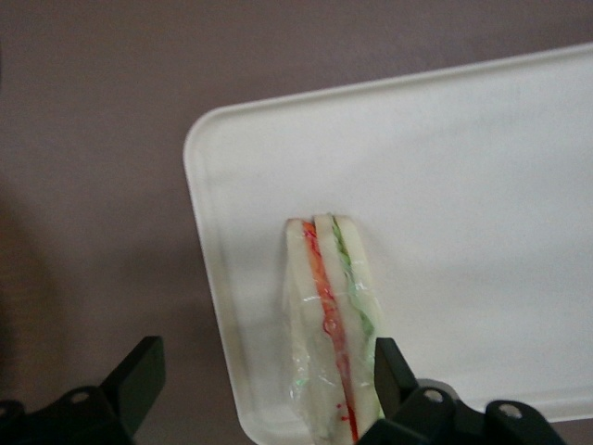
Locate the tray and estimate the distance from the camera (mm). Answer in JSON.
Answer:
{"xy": [462, 233], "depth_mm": 258}

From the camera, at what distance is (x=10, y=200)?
27.0 centimetres

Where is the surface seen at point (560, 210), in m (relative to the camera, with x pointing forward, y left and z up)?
(0.254, -0.186, 0.012)

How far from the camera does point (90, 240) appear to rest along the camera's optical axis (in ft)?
0.894

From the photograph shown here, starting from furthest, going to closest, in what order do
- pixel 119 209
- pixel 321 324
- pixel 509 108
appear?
pixel 119 209 → pixel 509 108 → pixel 321 324

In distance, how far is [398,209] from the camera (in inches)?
10.11

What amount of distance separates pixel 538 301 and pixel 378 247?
0.127 m

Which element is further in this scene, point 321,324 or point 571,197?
point 571,197

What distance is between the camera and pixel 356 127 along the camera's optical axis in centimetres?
24.7

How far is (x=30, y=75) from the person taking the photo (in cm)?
25.3

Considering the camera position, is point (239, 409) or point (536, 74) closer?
point (536, 74)

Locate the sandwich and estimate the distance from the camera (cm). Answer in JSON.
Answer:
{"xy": [329, 316], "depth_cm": 22.0}

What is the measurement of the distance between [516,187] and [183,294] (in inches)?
10.09

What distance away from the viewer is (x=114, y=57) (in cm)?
24.8

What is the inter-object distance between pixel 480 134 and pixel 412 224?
76mm

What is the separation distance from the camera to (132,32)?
24.5cm

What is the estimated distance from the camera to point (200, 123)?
248mm

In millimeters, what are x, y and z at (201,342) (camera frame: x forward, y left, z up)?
(284, 77, -91)

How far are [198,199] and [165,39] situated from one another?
112 millimetres
